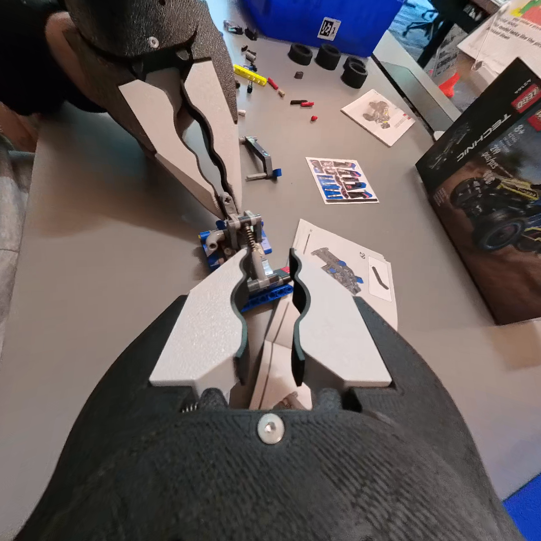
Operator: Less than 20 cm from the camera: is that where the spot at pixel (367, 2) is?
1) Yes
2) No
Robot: 2)
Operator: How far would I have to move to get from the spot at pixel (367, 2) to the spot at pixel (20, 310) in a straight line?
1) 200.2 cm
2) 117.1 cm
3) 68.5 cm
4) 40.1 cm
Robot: 3)
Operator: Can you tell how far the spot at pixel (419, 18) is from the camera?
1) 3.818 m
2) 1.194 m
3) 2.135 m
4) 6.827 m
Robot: 1)
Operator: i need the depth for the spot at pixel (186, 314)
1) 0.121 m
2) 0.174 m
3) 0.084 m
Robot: 3)
